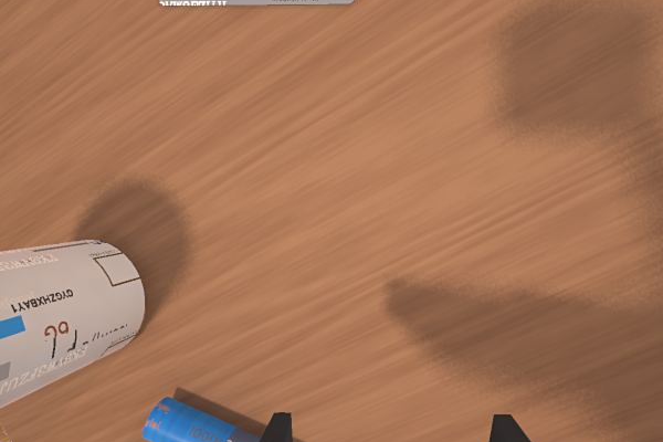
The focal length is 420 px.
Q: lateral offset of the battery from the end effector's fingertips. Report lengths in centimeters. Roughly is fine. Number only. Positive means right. -7
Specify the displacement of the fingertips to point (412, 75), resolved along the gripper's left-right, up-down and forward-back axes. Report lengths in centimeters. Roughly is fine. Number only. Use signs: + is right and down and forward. 1, -8, 10
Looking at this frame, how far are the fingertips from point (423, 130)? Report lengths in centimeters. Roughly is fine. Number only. 11
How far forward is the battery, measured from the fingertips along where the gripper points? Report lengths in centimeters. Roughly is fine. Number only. 6
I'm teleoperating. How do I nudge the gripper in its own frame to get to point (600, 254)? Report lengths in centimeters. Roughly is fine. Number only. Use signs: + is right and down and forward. 8, -2, 7
